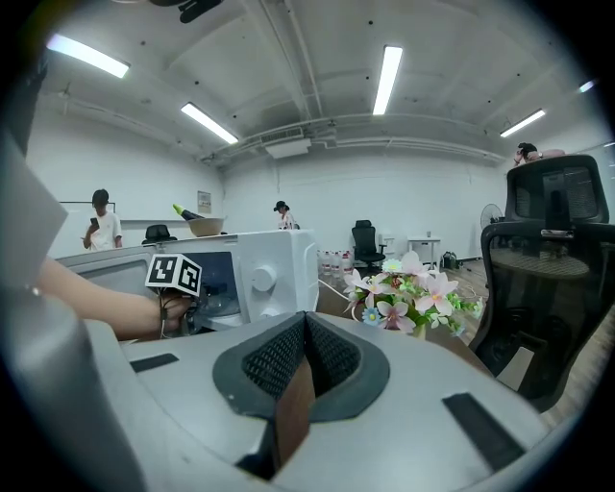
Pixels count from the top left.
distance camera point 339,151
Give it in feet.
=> ~10.1 ft
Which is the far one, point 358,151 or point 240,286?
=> point 358,151
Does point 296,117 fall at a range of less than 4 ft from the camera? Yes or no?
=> no
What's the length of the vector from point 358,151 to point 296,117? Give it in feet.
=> ~5.3 ft
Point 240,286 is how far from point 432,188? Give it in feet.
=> ~13.6 ft
